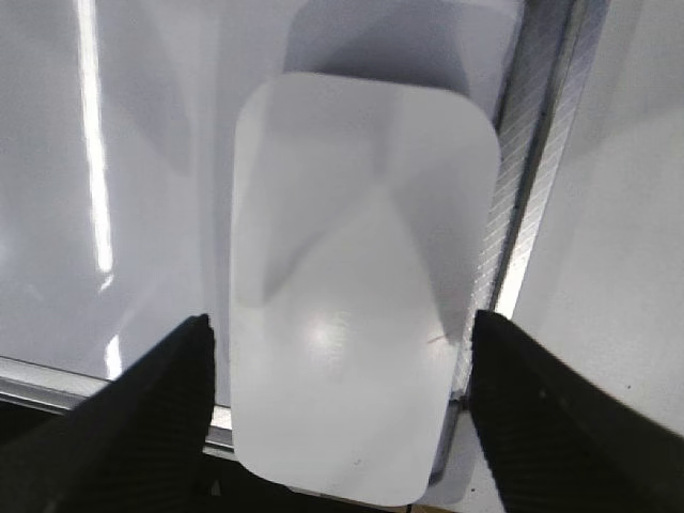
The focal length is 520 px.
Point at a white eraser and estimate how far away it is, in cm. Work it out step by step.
Position in the image: (363, 267)
Edges: (231, 274), (469, 305)
Span in the image = √((469 − 231)² + (305 − 274)²) = 240 px
Actual span ≈ 6.1 cm
Depth = focal length × actual span / span in the image = 520 × 6.1 / 240 = 13.2 cm
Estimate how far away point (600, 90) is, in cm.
14.1
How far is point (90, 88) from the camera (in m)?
0.16
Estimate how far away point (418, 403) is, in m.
0.14
